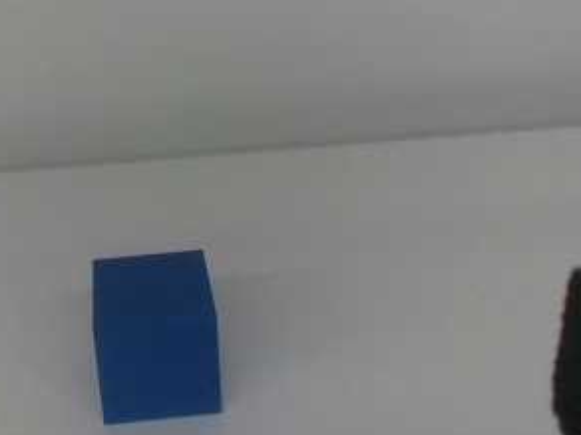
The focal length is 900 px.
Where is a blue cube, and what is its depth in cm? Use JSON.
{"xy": [158, 338], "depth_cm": 35.5}
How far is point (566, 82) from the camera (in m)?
0.640
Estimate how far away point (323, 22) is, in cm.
60.7
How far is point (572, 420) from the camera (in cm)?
11.7
